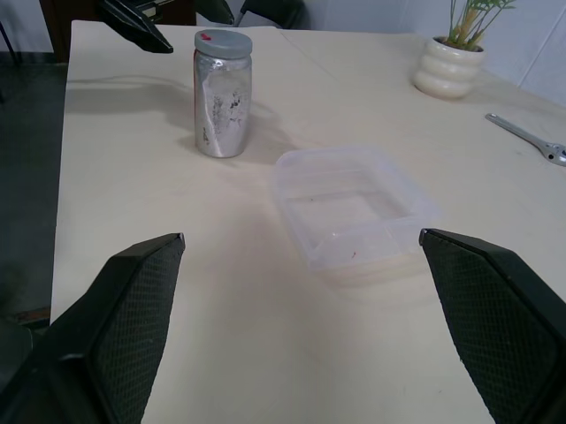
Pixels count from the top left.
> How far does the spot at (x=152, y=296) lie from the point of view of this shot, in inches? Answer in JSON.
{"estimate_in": 3.1}
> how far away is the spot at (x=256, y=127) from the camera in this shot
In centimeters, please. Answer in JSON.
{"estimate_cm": 42.1}
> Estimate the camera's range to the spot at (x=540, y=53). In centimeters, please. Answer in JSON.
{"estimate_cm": 69.0}
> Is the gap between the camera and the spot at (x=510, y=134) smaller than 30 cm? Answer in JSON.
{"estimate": false}
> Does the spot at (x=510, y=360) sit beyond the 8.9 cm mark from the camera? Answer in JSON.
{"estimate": false}
